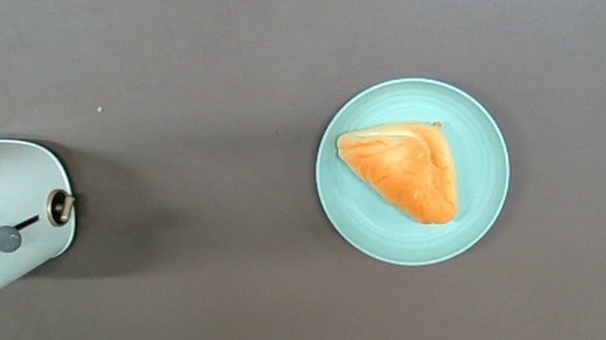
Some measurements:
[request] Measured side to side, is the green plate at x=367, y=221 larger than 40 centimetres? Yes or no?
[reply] no
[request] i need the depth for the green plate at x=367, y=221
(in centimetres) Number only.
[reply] 63.1
